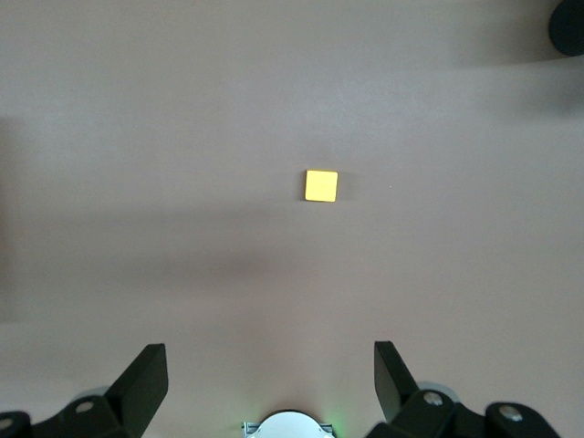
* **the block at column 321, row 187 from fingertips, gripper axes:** Right 61 millimetres, up 65 millimetres, forward 437 millimetres.
